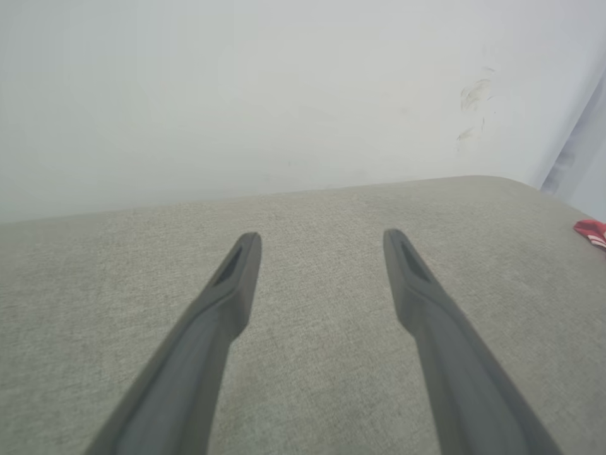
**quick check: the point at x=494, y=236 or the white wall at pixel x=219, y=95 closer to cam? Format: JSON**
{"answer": "point at x=494, y=236"}

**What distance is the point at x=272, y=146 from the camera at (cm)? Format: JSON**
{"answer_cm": 53.4}

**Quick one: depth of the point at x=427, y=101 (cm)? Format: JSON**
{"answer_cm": 59.9}

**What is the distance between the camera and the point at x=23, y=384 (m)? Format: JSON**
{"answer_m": 0.168}

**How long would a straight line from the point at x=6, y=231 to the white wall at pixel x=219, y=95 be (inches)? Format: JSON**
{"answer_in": 11.6}

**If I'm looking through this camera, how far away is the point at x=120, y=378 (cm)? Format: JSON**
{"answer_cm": 17.4}

